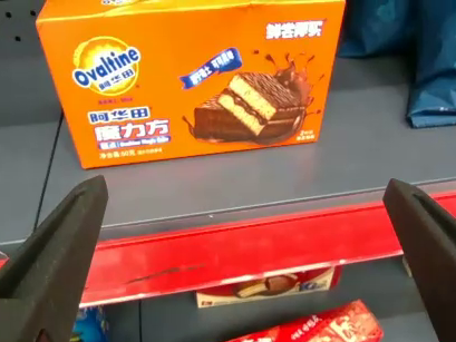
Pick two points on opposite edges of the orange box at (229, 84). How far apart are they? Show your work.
Real size ≈ 17.4 cm
Edges: (56, 84), (328, 84)
Size in pixels = 328 − 56 = 272 px
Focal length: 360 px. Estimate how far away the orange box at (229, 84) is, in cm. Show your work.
Distance = focal length × real size ÷ size in pixels = 360 × 17.4 ÷ 272 = 23.0 cm
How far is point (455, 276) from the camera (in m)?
0.09
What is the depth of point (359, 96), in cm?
32.9
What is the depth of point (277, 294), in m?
0.65
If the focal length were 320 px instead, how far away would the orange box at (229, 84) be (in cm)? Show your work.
Distance = focal length × real size ÷ size in pixels = 320 × 17.4 ÷ 272 = 20.5 cm
